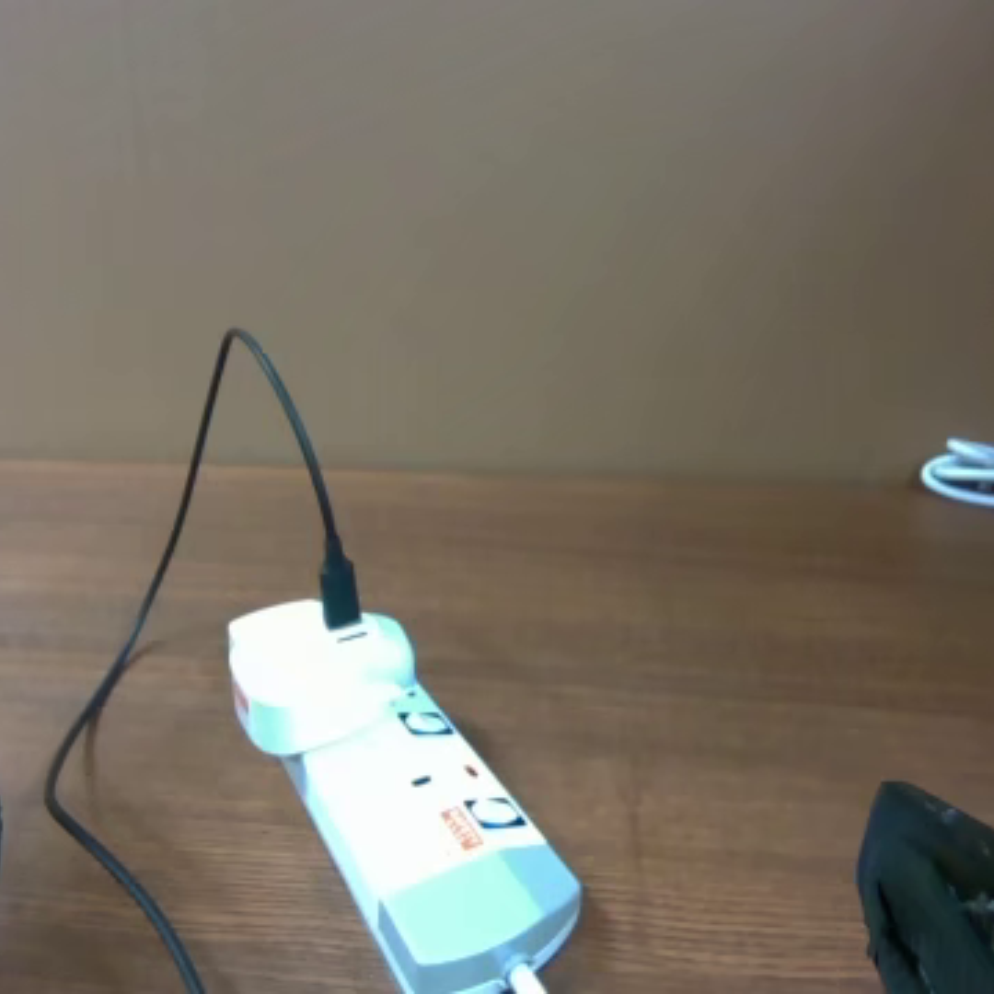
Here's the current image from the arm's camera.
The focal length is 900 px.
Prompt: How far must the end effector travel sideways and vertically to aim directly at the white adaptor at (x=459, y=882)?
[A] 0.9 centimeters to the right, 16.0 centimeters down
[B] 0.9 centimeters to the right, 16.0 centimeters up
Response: [A] 0.9 centimeters to the right, 16.0 centimeters down

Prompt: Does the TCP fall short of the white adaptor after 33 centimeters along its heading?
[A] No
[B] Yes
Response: [A] No

